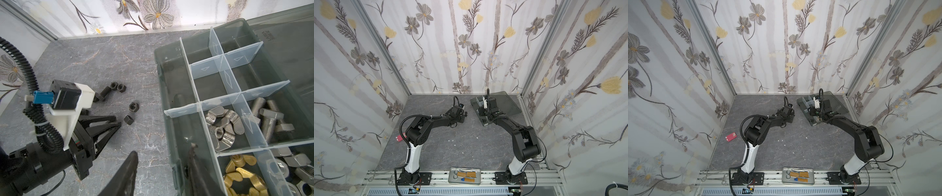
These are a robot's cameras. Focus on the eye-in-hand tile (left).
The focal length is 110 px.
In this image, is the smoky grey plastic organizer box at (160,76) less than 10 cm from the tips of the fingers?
No
